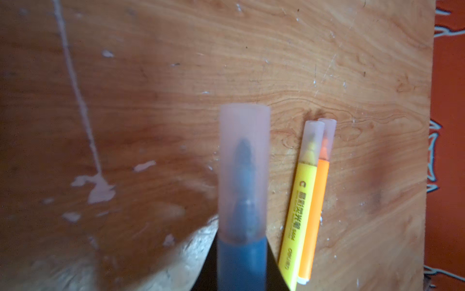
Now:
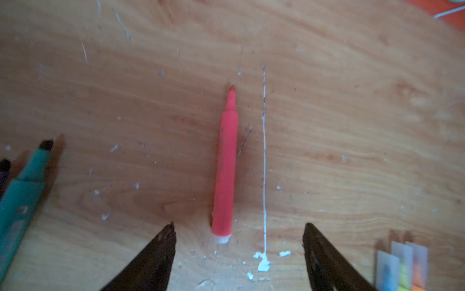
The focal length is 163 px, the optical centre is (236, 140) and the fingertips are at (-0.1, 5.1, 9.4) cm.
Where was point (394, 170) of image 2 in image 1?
[308, 35]
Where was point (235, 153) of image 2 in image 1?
out of view
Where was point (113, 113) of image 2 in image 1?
out of view
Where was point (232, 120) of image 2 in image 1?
out of view
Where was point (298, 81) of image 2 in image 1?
out of view
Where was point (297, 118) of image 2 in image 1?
out of view
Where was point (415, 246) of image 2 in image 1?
[326, 121]
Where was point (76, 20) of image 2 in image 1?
out of view
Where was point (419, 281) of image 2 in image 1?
[325, 154]
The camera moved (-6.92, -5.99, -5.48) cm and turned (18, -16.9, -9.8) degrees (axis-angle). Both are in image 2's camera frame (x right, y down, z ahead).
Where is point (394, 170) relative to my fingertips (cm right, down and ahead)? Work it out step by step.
Match in image 1: (308, 35)
Lens distortion: small, but non-square pixels can throw off triangulation
Estimated depth ~ 19.2 cm
Right of the camera ~ 18.6 cm
Down from the camera ~ 3.3 cm
From the fingertips = (right, down, depth) - fingertips = (18.6, 3.3, 19.2) - (-0.1, 5.1, 9.4) = (18.7, -1.8, 9.8) cm
If I closed now, would that point be between the fingertips? no
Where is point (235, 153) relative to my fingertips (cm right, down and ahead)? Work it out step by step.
Match in image 1: out of view, so can't triangulate
Estimated depth ~ 14.3 cm
Right of the camera = (x - centre x) * depth / focal length = (235 - 236) * 14.3 / 163 = -0.1 cm
Down from the camera = (y - centre y) * depth / focal length = (153 - 140) * 14.3 / 163 = 1.1 cm
From the fingertips = (right, down, depth) - fingertips = (-0.1, 1.1, 14.3) - (-0.1, 5.1, 9.4) = (0.0, -4.0, 4.9) cm
If I closed now, would that point be between the fingertips? no
